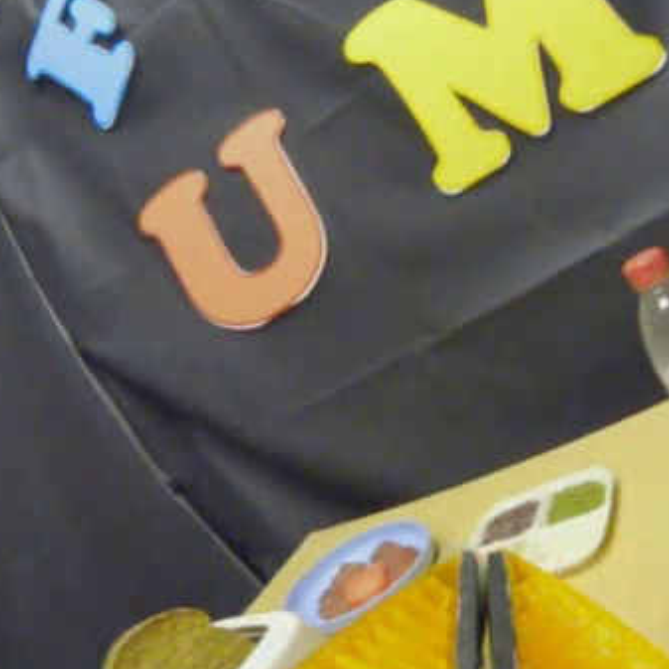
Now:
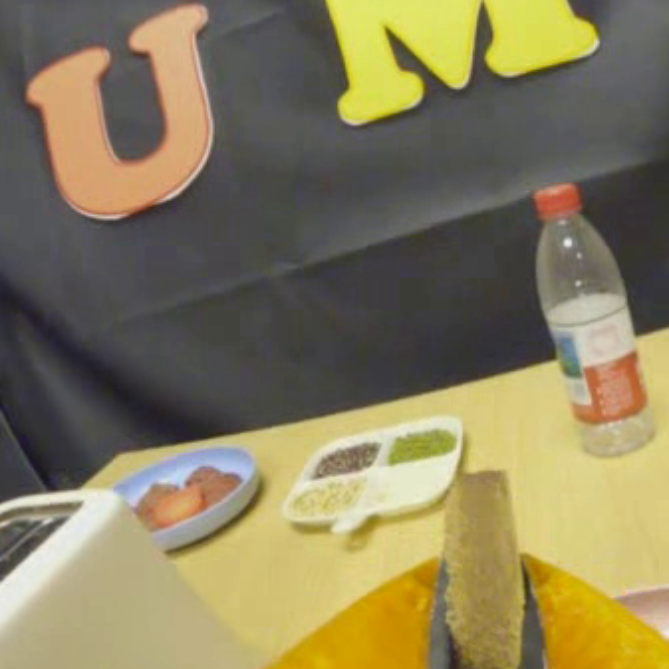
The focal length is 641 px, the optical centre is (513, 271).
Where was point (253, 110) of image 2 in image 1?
[354, 199]
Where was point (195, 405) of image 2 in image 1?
[373, 479]
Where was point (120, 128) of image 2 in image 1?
[236, 241]
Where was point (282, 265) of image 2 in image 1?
[426, 335]
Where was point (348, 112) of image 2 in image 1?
[445, 182]
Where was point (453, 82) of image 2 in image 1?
[536, 129]
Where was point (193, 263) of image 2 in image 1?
[342, 348]
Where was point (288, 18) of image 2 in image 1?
[360, 103]
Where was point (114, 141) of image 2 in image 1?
[234, 255]
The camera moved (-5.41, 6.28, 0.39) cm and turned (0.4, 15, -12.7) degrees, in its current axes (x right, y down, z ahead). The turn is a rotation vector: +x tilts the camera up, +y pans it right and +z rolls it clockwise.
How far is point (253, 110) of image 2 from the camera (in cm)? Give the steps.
Same point in image 1: (354, 199)
Lens distortion: too large to triangulate
Depth by eye ≈ 76.3 cm
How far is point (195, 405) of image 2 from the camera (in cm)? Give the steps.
Same point in image 1: (373, 479)
Lens distortion: too large to triangulate
Depth by eye ≈ 81.0 cm
